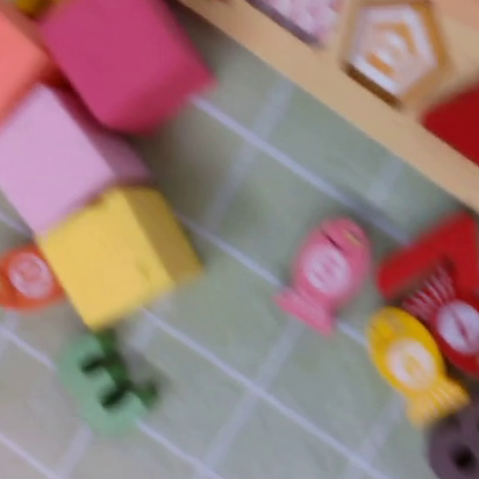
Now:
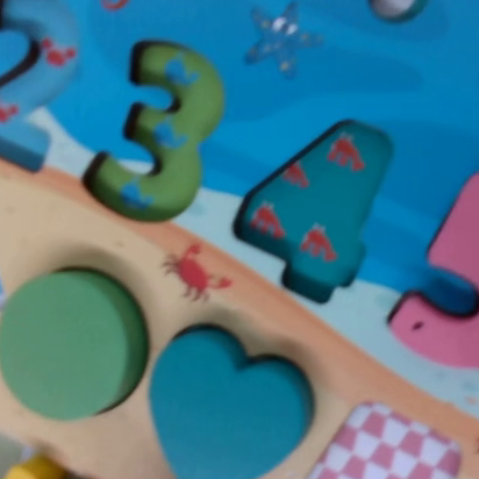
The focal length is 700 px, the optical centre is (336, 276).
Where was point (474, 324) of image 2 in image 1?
out of view
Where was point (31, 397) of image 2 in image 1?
out of view
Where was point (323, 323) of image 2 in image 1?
out of view
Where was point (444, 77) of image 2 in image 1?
out of view
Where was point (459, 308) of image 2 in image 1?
out of view
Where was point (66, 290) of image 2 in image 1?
out of view
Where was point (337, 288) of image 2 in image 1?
out of view
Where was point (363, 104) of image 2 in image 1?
out of view
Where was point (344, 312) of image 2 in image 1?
out of view
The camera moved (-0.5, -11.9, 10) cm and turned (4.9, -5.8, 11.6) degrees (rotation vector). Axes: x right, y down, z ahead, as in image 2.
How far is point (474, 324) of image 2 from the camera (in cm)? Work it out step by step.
Match in image 1: out of view, so can't triangulate
Depth by eye ~ 14.8 cm
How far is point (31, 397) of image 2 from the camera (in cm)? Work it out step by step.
Match in image 1: out of view, so can't triangulate
Depth by eye ~ 17.0 cm
